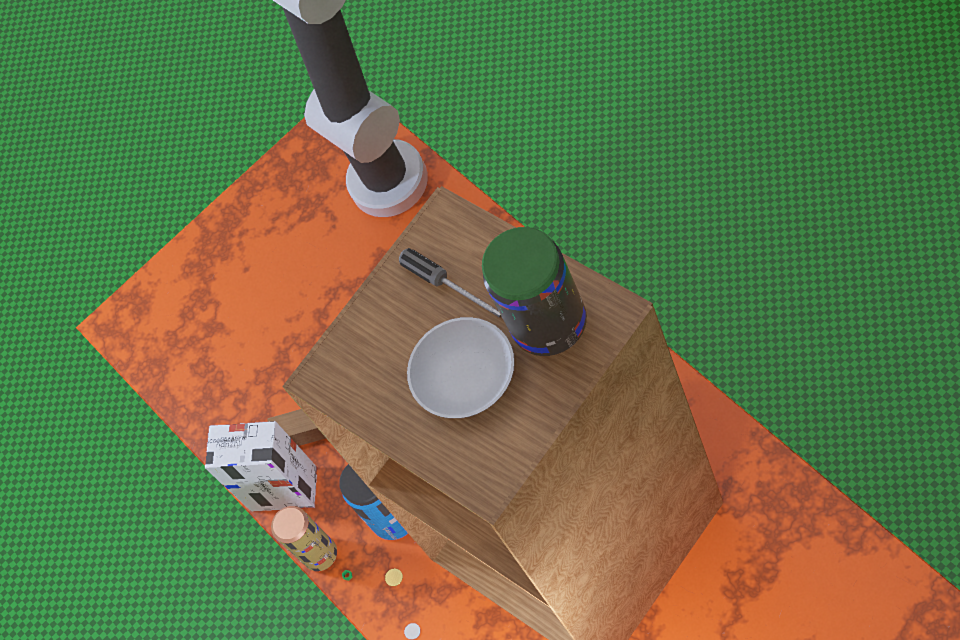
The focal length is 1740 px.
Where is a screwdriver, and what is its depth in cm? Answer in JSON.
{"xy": [435, 275], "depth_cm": 189.4}
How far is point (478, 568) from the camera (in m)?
2.41
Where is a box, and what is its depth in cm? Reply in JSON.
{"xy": [261, 466], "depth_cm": 237.0}
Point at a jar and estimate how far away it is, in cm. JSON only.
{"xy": [534, 291], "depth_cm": 171.6}
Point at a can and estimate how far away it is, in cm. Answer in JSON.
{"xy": [304, 538], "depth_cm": 236.3}
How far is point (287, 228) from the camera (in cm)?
273.8
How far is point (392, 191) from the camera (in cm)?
267.7
